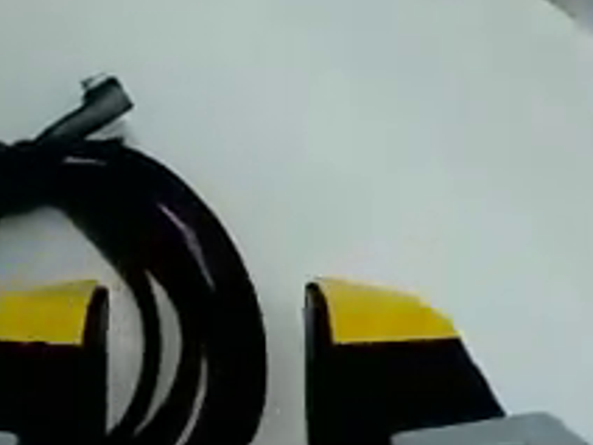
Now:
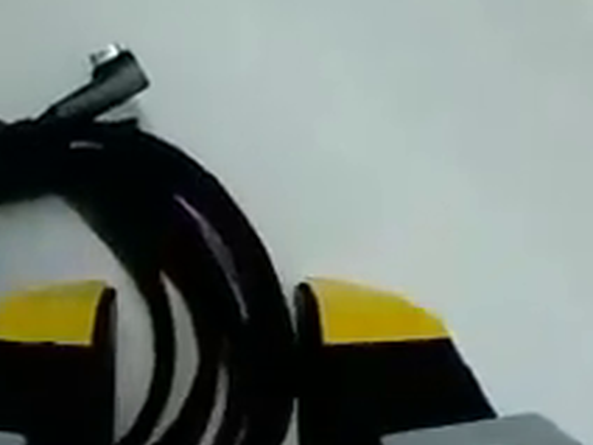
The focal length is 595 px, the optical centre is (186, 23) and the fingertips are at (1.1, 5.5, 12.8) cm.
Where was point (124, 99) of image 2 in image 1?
[111, 119]
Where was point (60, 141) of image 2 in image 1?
[55, 158]
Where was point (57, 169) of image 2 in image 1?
[52, 183]
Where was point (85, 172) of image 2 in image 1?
[78, 185]
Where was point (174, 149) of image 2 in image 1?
[156, 163]
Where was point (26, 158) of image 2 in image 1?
[24, 175]
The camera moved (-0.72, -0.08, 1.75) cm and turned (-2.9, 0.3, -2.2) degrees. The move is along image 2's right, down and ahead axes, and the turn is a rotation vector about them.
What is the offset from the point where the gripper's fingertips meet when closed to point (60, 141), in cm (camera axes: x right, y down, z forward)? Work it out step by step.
Same point in image 1: (55, 158)
Lens distortion: too large to triangulate
Depth ≈ 13.5 cm
Right of the camera = (x − centre x) × depth / focal length = (60 − 186) × 13.5 / 595 = -2.9 cm
Down from the camera = (y − centre y) × depth / focal length = (141 − 23) × 13.5 / 595 = 2.7 cm
From the fingertips = (right, down, depth) − fingertips = (-2.9, 2.7, 13.5) − (1.1, 5.5, 12.8) = (-4.0, -2.8, 0.7) cm
Between the fingers? no
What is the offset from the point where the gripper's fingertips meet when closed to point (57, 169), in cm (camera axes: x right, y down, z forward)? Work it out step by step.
Same point in image 1: (52, 183)
Lens distortion: too large to triangulate
Depth ≈ 14.0 cm
Right of the camera ≈ -3.2 cm
Down from the camera ≈ 3.6 cm
From the fingertips = (right, down, depth) − fingertips = (-3.2, 3.6, 14.0) − (1.1, 5.5, 12.8) = (-4.3, -1.9, 1.2) cm
Between the fingers? no
